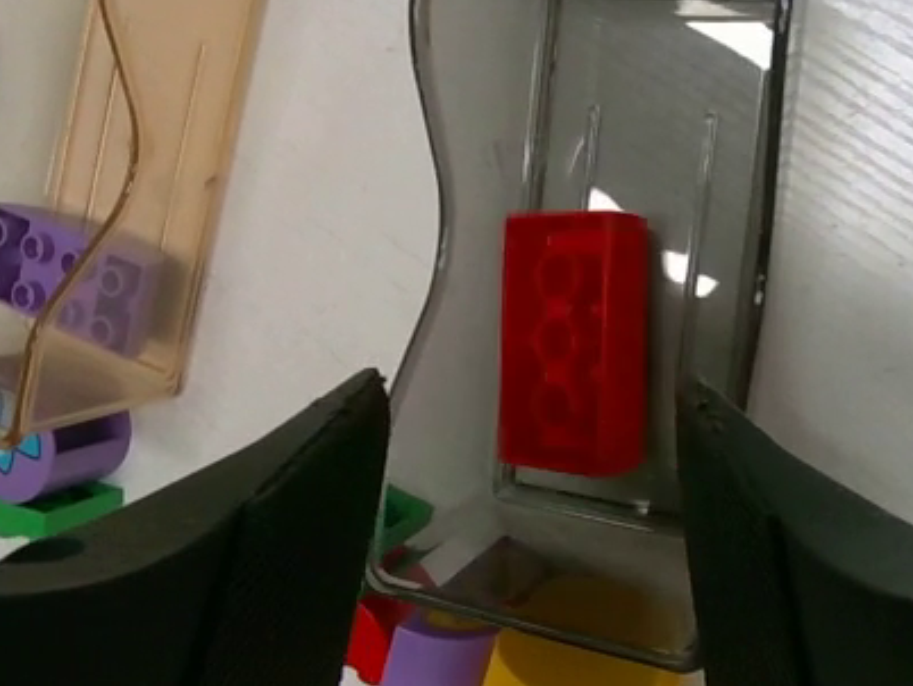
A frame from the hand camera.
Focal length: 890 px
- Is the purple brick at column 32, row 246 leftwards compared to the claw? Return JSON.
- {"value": true}
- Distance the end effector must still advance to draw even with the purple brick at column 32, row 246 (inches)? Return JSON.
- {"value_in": 4.2}
